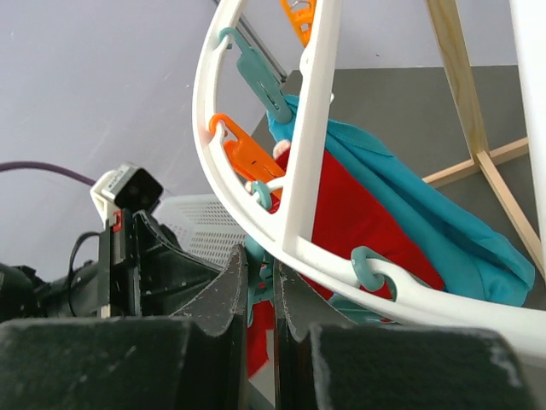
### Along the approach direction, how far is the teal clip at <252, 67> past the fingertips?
Approximately 13.5 centimeters.

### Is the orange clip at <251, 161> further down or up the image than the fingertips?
Up.

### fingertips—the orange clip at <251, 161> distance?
Approximately 5.9 centimeters.

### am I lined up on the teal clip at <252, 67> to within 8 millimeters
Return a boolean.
False

